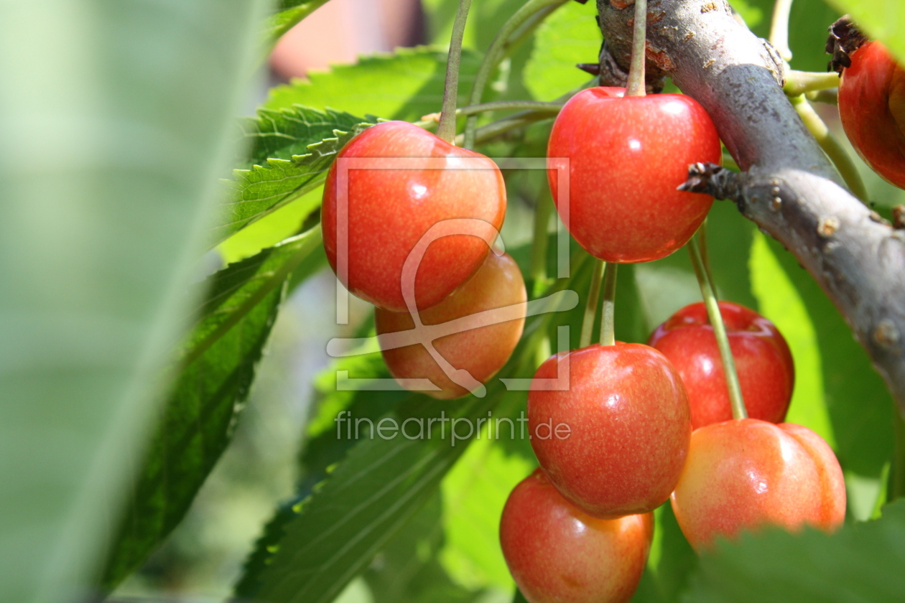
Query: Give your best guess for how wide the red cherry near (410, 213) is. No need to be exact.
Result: 21 millimeters
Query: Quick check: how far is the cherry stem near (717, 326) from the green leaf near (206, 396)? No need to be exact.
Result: 80 millimeters
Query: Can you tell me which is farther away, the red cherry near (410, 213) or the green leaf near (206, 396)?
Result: the green leaf
